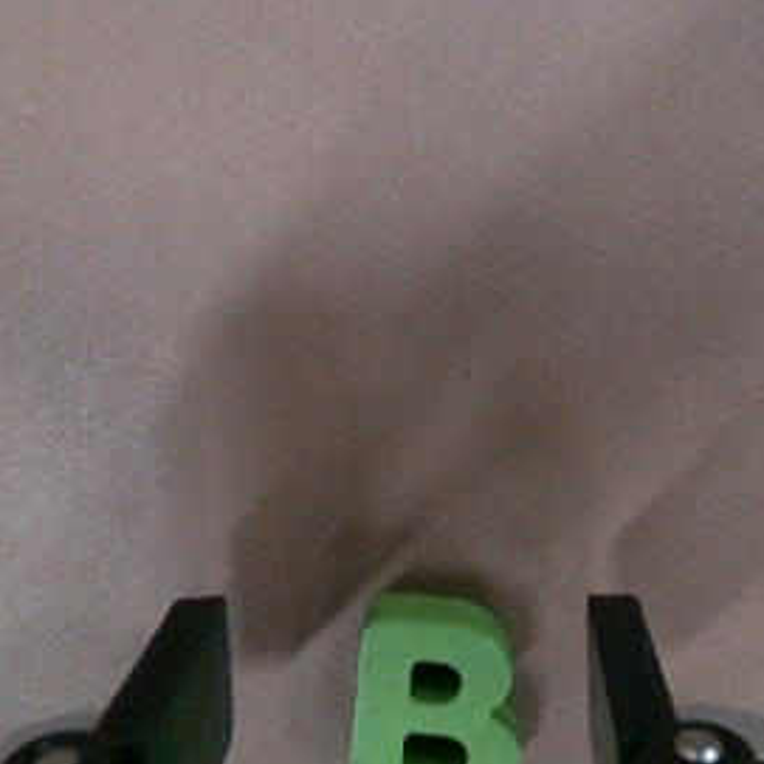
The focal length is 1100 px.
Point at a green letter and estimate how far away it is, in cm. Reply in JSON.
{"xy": [435, 751], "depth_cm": 16.5}
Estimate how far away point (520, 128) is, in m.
0.152
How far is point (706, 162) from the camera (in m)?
0.152
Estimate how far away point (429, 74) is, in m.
0.150
